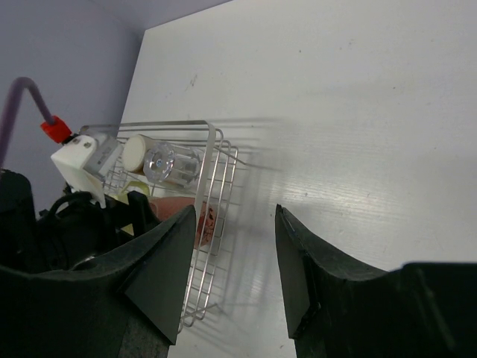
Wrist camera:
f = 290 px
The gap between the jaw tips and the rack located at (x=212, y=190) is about 377 millimetres.
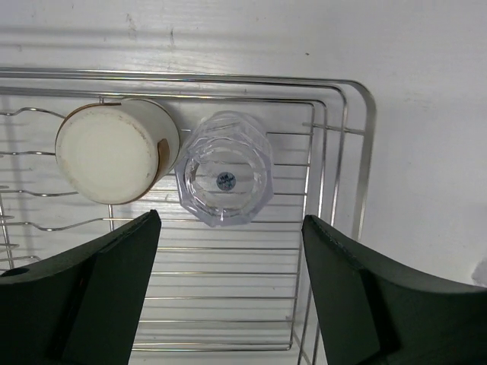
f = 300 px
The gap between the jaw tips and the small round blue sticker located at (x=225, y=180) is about 50 millimetres.
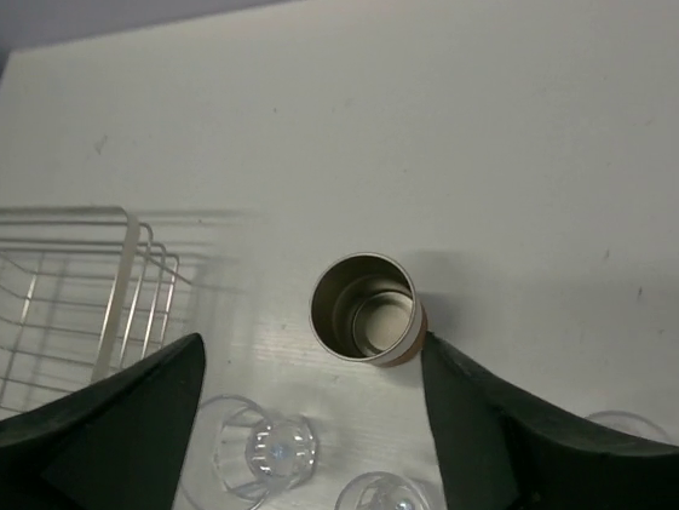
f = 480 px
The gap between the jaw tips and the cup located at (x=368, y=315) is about 262 millimetres.
